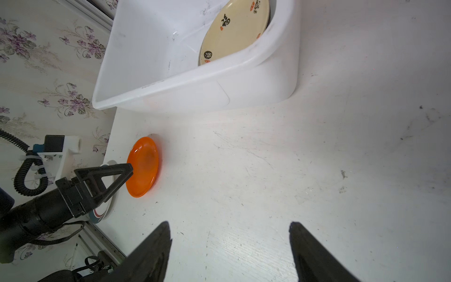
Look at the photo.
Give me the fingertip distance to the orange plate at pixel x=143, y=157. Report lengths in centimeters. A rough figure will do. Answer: Approx. 43 cm.
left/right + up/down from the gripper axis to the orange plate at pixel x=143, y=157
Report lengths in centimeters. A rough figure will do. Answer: 24 cm left and 16 cm down.
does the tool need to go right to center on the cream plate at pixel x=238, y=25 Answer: Yes.
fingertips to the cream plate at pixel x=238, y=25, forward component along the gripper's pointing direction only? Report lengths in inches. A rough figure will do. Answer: Approx. 11 in.
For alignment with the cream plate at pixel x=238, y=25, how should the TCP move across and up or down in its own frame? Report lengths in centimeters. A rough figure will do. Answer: 2 cm right and 13 cm up.
